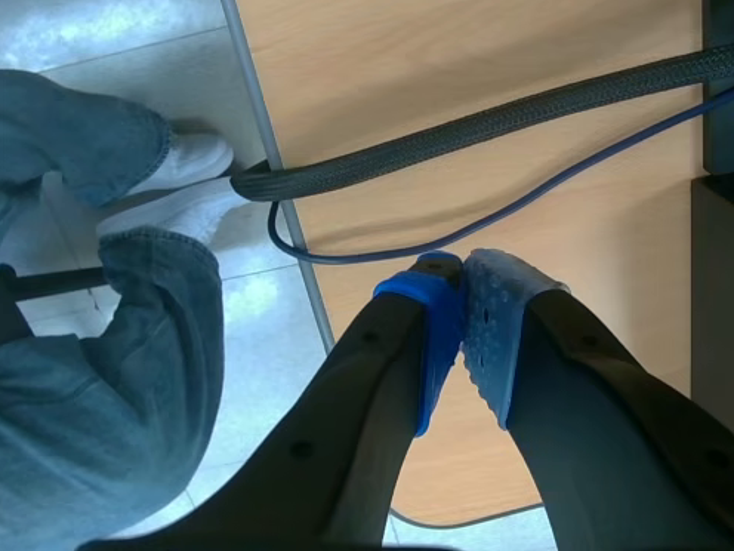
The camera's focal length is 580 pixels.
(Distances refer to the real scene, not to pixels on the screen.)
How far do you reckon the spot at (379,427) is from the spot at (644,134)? 11.3in.
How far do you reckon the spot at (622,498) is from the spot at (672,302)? 12.7in.
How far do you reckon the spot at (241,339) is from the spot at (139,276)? 12.5in.
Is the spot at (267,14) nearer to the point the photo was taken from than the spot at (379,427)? No.
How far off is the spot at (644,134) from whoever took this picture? 12.1in.
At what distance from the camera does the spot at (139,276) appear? 37.0in.
